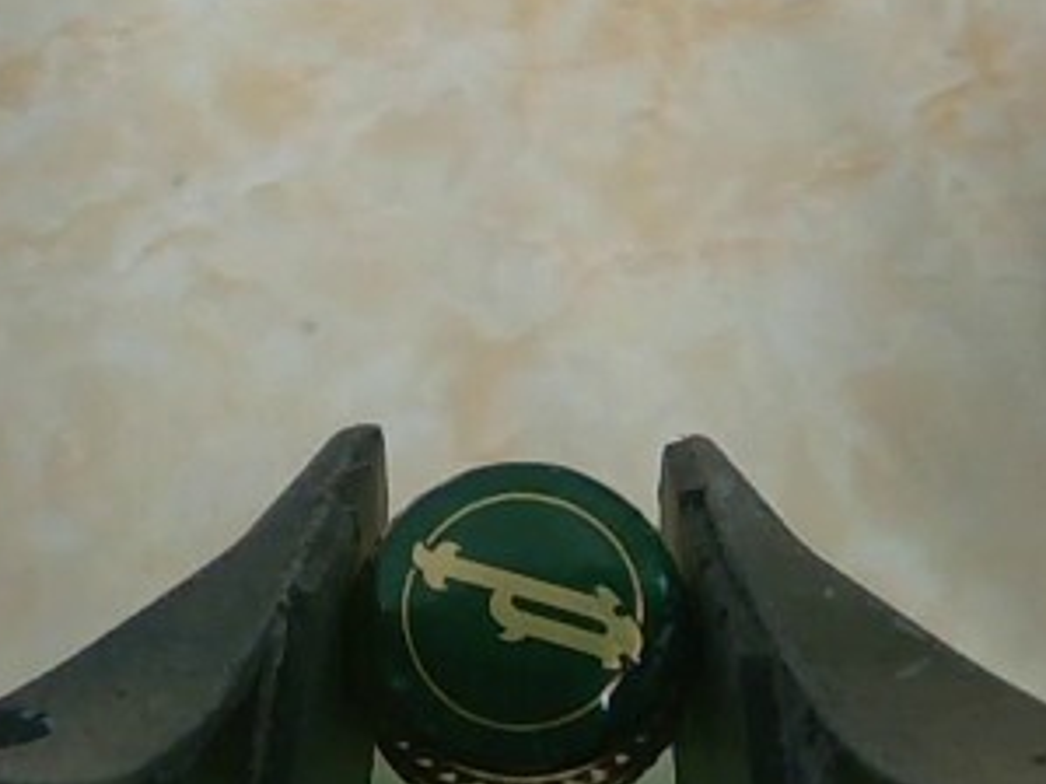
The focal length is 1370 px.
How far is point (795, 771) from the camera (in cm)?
7.3
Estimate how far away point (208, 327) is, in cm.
36.2
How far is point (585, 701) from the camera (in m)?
0.113
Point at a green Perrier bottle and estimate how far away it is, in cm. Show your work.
Location: (523, 642)
Edge pixels: (383, 756), (666, 756)
Size in the image = 666 - 383 = 283 px
Real size: about 2.4 cm
Depth = focal length * real size / size in the image = 1370 * 2.4 / 283 = 11.6 cm
